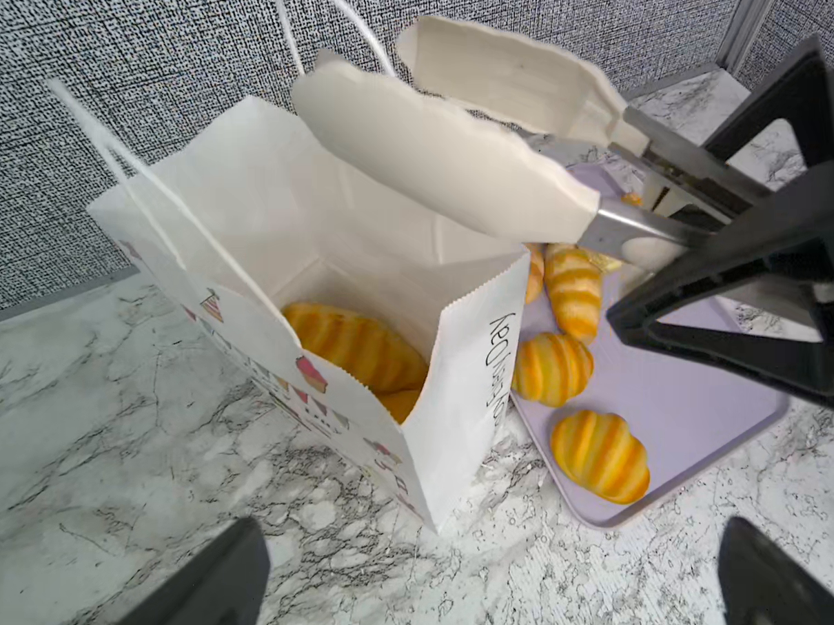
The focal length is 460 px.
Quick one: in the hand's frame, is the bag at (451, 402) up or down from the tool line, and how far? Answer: 89 millimeters down
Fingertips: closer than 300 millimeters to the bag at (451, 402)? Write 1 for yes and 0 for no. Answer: 1
